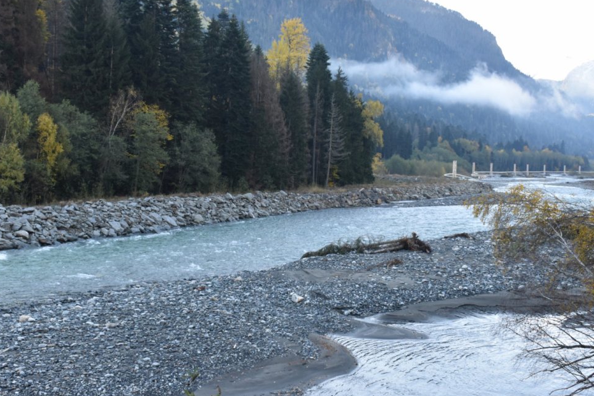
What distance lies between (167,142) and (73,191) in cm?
1059

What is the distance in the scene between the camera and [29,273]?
1818 cm

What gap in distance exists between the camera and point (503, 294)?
1572 cm

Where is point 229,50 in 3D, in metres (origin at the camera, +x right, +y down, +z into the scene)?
(-6.76, -14.78, 52.57)

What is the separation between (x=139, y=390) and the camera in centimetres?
874

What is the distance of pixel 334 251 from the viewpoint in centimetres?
2194

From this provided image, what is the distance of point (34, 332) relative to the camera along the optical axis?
11.0 m

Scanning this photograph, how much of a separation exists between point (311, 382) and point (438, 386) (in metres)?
2.29

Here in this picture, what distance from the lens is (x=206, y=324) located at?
12.0 m

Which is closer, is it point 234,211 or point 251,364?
point 251,364

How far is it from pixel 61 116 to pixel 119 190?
711 centimetres

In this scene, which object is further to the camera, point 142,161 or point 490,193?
point 142,161

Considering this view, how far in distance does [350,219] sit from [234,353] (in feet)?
99.8

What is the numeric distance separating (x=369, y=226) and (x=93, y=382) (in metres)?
27.6

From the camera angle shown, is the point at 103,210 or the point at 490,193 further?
the point at 103,210

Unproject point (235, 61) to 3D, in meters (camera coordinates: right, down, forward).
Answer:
(-6.11, -13.65, 52.34)

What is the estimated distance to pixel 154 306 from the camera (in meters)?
13.2

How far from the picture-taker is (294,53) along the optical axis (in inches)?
2703

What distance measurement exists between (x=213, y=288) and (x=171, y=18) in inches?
1499

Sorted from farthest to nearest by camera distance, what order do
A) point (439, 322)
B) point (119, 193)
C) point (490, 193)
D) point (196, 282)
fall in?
point (119, 193) → point (196, 282) → point (439, 322) → point (490, 193)

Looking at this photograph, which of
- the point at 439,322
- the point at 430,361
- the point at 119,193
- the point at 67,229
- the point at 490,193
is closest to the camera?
the point at 490,193

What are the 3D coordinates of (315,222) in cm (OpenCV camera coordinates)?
(133, 175, 3843)

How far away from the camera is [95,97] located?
3992cm
